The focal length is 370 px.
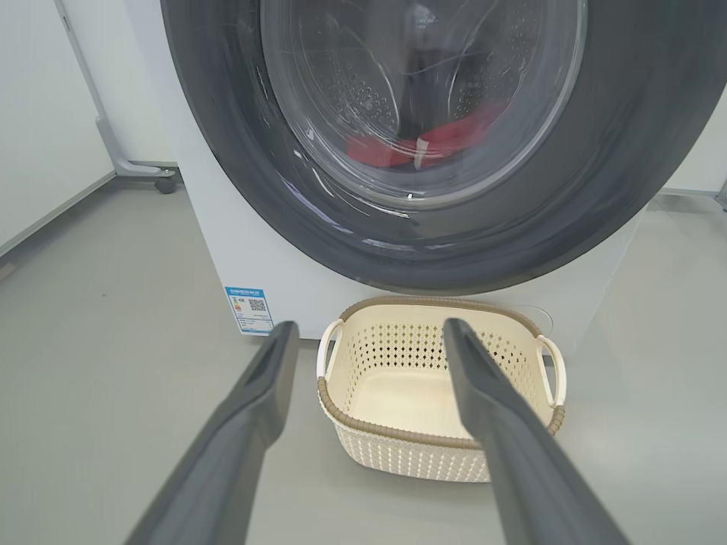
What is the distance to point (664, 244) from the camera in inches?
36.25

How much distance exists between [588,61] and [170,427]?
2.052 feet

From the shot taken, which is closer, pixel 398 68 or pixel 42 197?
pixel 398 68

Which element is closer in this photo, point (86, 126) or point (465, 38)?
point (465, 38)

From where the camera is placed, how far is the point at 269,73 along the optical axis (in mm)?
388

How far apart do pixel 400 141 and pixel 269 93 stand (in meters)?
0.15

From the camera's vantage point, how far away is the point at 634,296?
769 mm

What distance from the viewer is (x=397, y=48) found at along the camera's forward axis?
0.41m

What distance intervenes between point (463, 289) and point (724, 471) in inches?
19.16

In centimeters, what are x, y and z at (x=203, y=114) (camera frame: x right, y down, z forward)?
(-16.7, -16.6, 39.3)

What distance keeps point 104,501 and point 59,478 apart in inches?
2.75

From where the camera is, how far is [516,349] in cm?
47.7

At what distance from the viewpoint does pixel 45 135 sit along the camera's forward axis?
802 mm

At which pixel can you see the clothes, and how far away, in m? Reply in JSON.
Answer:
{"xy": [441, 140], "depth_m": 0.432}

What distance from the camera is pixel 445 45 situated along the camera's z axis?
394mm

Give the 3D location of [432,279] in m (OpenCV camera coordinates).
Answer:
(0.078, 0.008, 0.419)

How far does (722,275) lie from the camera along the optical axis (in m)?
0.85

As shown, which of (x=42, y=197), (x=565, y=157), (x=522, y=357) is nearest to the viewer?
(x=565, y=157)
